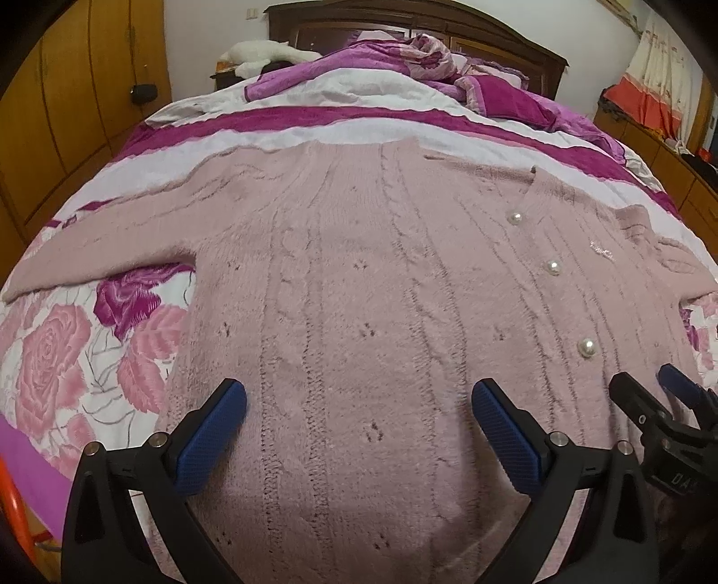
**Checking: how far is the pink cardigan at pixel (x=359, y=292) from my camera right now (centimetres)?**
15.0

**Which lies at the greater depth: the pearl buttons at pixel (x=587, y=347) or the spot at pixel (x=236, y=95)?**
spot at pixel (x=236, y=95)

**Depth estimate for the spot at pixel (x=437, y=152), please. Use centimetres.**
29.8

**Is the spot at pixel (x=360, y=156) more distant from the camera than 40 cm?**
nope

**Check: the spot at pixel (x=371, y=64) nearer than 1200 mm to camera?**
yep

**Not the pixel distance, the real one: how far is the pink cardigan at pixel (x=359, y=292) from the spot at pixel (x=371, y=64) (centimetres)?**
68.7

